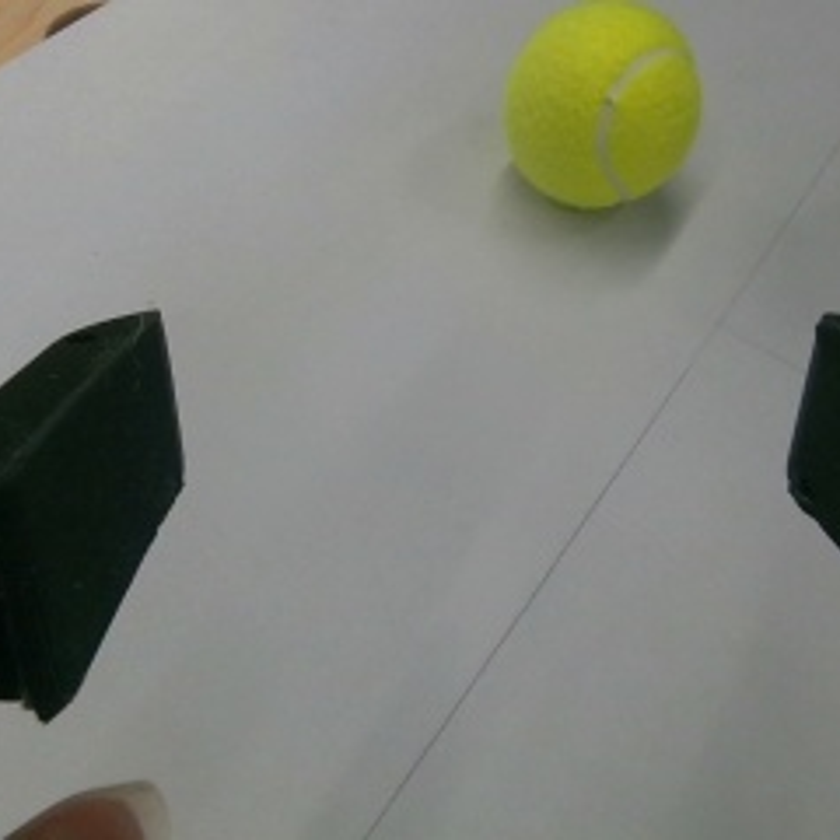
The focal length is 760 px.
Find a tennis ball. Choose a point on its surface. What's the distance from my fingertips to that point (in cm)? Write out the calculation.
Where the fingertips would meet: pixel (471, 387), depth ≈ 10.8 cm
Tennis ball: pixel (603, 82), depth ≈ 22.9 cm
Ahead = object depth − fingertip depth = 22.9 − 10.8 = 12.1 cm
Right of the fingertips ≈ 4.6 cm
Down from the fingertips ≈ -9.8 cm
Distance = √(ahead² + right² + down²) = √(12.1² + 4.6² + (-9.8)²) = 16.2 cm
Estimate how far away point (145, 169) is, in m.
0.287
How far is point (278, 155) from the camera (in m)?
0.292
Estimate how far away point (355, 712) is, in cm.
19.1
